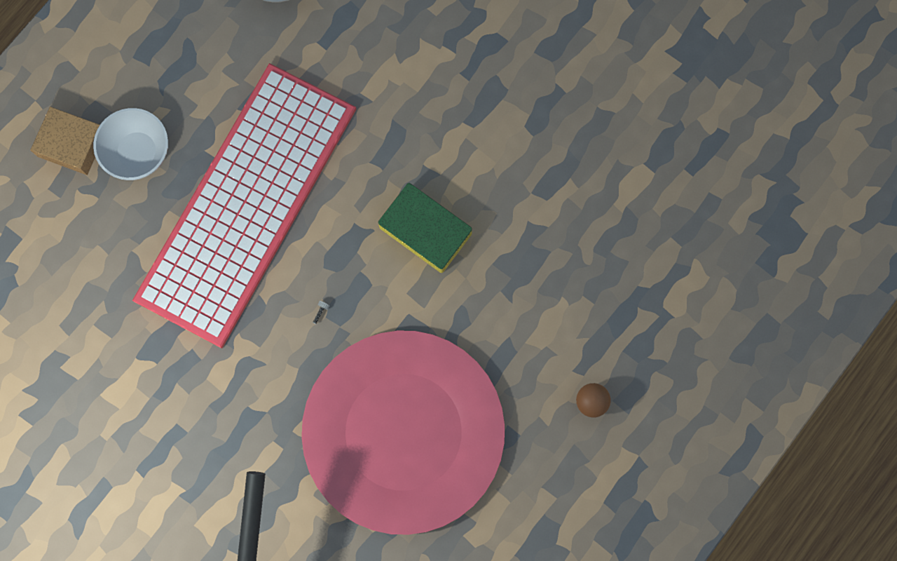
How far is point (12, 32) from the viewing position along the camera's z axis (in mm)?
2627

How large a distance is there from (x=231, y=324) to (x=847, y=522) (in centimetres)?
134.4

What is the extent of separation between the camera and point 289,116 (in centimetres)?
170.2

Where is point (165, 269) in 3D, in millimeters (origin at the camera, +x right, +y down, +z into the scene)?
(-361, -14, 1666)

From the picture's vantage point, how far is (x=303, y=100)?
1.705 metres

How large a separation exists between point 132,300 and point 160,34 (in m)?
0.363

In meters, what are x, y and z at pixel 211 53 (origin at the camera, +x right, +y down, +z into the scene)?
(-0.315, -0.301, 1.736)

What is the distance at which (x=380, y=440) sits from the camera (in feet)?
5.370

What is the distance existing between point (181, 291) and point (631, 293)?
22.58 inches

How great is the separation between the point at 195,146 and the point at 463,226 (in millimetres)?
371

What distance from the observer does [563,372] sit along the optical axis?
1655mm

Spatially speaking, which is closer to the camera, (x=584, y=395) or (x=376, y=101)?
(x=584, y=395)

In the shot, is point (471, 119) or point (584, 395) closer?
point (584, 395)

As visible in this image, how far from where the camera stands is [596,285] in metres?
1.675

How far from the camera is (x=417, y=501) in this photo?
161.8 cm

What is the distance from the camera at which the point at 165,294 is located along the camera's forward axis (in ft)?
5.455

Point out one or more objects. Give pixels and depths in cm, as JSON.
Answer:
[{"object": "ball", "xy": [593, 400], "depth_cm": 160.5}, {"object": "bolt", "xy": [320, 311], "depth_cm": 166.1}]
